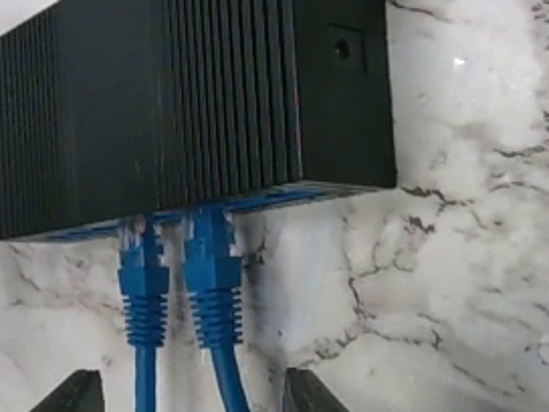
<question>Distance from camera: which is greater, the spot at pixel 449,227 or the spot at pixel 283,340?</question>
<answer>Out of the spot at pixel 449,227 and the spot at pixel 283,340, the one further from the camera is the spot at pixel 283,340.</answer>
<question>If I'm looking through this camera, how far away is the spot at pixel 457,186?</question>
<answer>The spot at pixel 457,186 has a depth from the camera of 16.1 cm.</answer>
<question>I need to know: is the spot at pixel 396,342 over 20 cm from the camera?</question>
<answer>nope</answer>
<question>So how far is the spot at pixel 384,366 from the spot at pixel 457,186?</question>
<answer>The real-world distance between the spot at pixel 384,366 and the spot at pixel 457,186 is approximately 4.2 cm.</answer>
